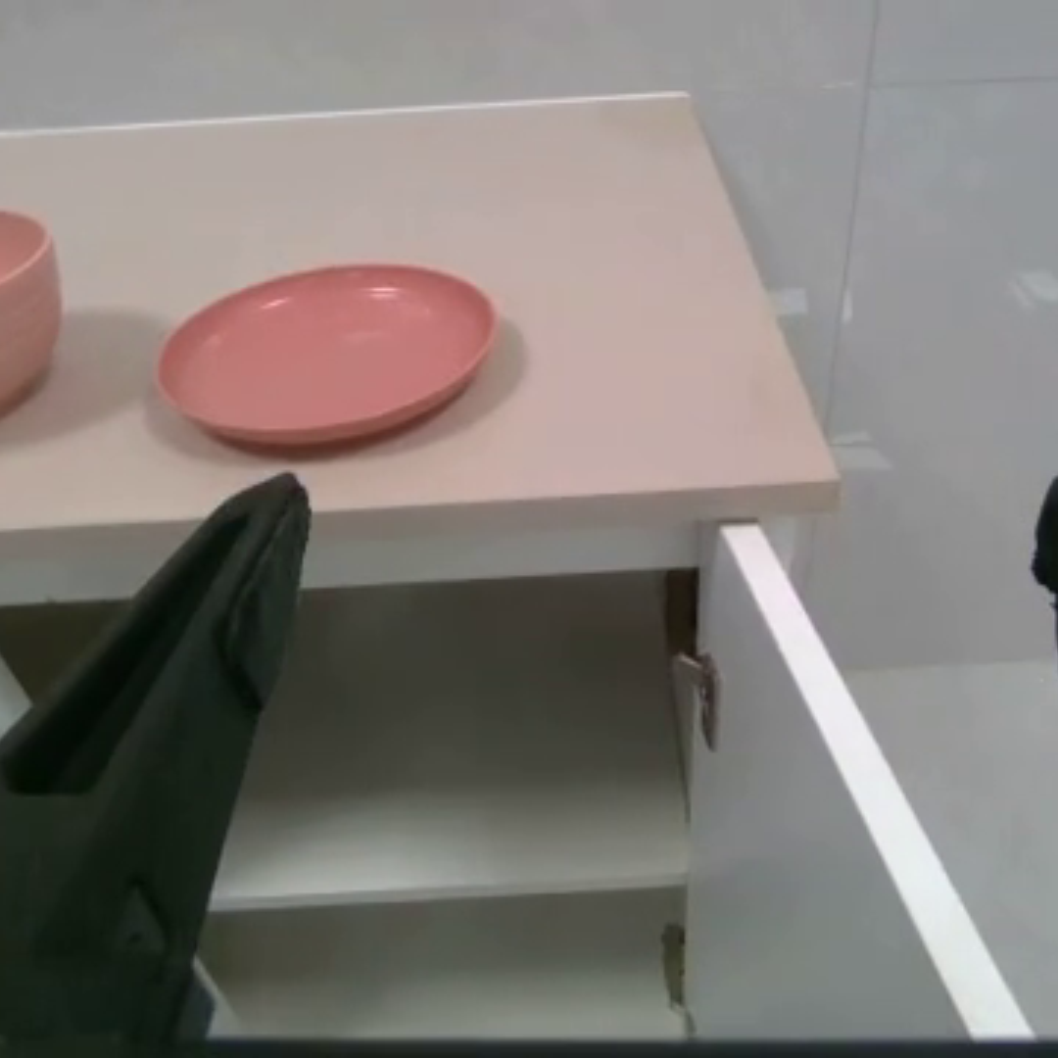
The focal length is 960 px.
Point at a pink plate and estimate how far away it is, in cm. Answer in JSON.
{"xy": [327, 354], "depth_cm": 49.8}
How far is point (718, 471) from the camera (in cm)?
40.5
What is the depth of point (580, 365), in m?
0.478
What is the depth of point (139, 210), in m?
0.660
